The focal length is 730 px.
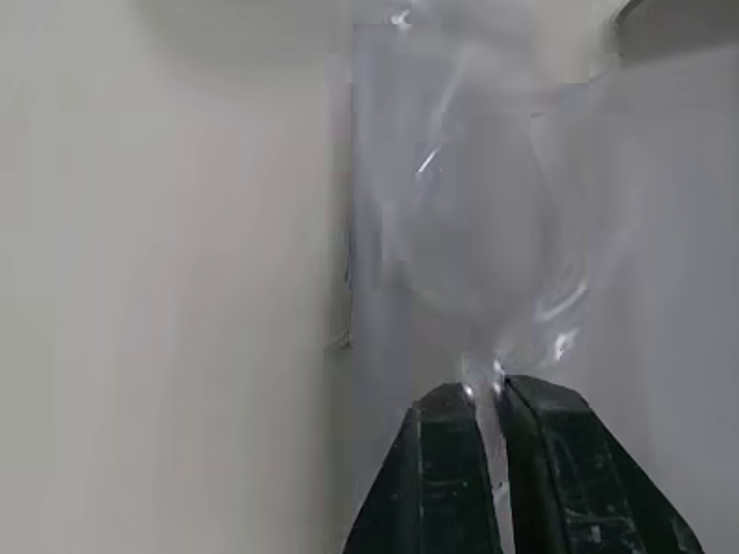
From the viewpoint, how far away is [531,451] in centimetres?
7.7

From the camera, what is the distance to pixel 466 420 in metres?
0.081

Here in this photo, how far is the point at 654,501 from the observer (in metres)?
0.068

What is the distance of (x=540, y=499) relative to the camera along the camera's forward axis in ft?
0.229

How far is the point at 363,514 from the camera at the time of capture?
0.227 ft

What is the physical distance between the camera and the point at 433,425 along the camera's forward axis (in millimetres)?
80

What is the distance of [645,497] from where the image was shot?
0.068 m

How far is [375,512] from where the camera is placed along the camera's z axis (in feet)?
0.225

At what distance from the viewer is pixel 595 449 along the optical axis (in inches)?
2.90
